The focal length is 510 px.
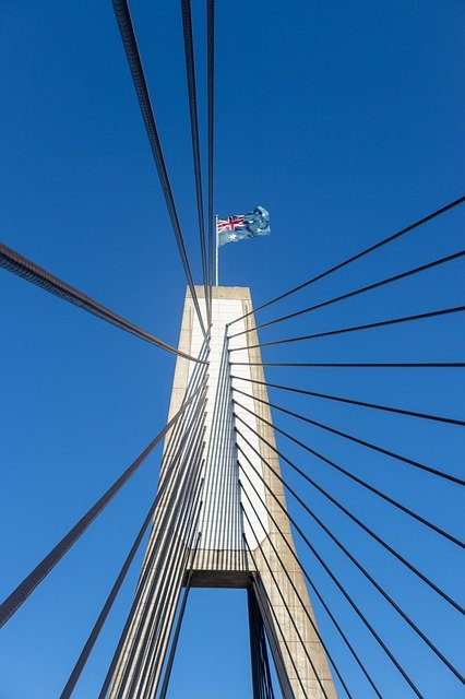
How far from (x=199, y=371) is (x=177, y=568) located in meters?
5.22

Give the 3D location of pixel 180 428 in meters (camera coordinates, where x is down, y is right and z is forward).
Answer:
(1.81, -1.18, 11.66)

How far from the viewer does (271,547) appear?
11.5m

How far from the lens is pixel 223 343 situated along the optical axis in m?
15.3

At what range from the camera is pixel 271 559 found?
11344 millimetres

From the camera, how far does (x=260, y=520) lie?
11.4 meters

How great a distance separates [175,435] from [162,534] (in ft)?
10.1

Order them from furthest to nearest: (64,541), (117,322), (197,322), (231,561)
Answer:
(197,322) → (231,561) → (117,322) → (64,541)

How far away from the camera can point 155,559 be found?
9.40 meters

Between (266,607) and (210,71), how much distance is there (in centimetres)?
992

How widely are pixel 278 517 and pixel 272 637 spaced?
2.54 metres

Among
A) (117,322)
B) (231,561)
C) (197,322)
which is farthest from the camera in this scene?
(197,322)

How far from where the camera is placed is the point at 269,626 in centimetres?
1052

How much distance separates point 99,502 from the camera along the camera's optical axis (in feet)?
15.0

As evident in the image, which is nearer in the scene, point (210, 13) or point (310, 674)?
point (210, 13)

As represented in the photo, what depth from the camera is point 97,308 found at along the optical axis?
446cm

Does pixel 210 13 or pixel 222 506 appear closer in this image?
pixel 210 13

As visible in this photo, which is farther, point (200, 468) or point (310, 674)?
point (200, 468)

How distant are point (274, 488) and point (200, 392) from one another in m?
2.95

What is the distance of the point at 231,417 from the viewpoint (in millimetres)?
13406

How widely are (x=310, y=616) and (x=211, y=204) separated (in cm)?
823

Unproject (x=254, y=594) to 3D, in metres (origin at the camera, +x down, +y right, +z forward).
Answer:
(5.73, 0.52, 11.94)

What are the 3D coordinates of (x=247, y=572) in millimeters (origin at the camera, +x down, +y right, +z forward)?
(4922, 325, 11250)
